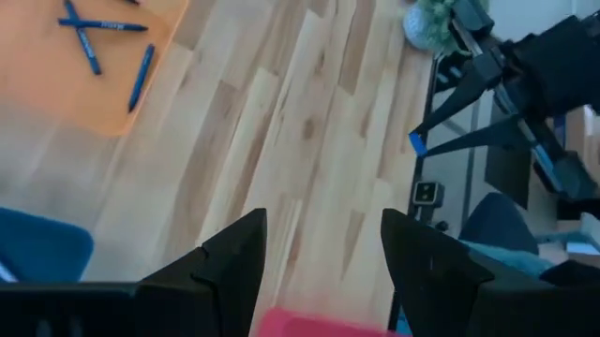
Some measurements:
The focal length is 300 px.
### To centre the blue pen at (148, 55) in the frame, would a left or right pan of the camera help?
Left

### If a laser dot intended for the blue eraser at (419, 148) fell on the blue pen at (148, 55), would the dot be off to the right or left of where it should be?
Left

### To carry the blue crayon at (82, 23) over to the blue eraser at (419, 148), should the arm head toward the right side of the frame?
Yes

